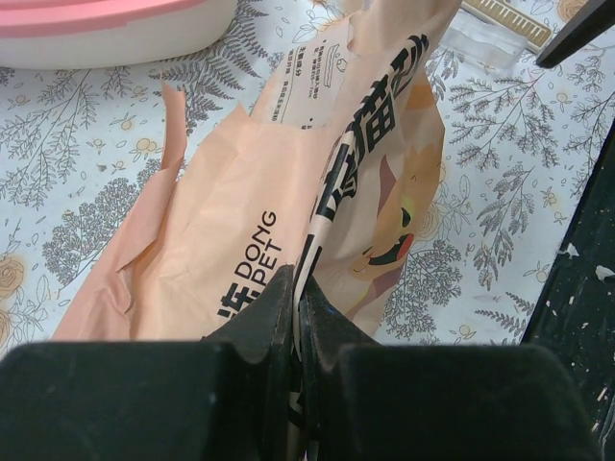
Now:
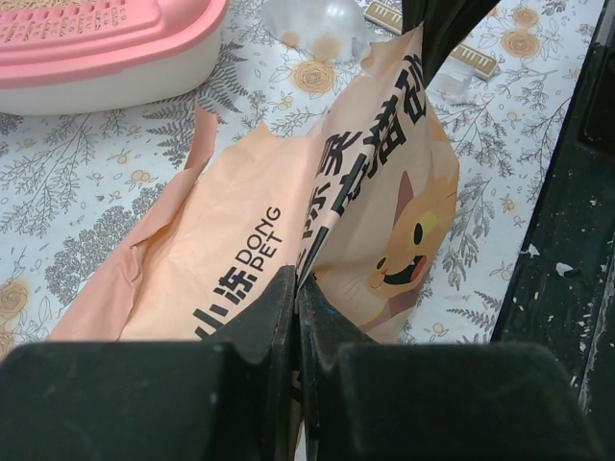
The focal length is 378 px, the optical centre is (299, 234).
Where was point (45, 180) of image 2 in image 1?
[41, 144]
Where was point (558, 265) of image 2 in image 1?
[598, 268]
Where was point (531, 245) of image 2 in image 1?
[571, 245]
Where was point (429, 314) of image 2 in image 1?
[455, 315]
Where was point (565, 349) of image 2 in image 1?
[597, 358]
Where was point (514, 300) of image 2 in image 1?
[547, 303]
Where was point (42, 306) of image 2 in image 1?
[40, 286]
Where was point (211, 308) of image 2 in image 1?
hidden
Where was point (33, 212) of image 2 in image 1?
[28, 180]
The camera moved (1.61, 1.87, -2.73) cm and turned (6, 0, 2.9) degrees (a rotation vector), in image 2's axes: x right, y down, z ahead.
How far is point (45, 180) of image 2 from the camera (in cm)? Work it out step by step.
Match in image 1: (41, 144)
Lens distortion: small
Corrected for the turn = (41, 144) rotated by (-6, 0, -2.9) degrees = (42, 198)
Disparity in y = 198 − 180 = 18 px
Pixels from centre = 198 − 234 = -36 px
Depth = (focal length × move down − pixels from centre × move ahead) / disparity = (378 × 1.87 − (-36) × (-2.73)) / 18 = (706.86 − 98.28) / 18 = 608.58 / 18 = 33.8 cm
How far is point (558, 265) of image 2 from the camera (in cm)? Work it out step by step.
Match in image 1: (598, 268)
Lens distortion: small
Corrected for the turn = (598, 268) rotated by (-6, 0, -2.9) degrees = (604, 293)
Disparity in x = 604 − 558 = 46 px
Pixels from centre = 604 − 299 = 305 px
Depth = (focal length × move right − pixels from centre × move ahead) / disparity = (378 × 1.61 − 305 × (-2.73)) / 46 = (608.58 − (-832.65)) / 46 = 1441.23 / 46 = 31.3 cm
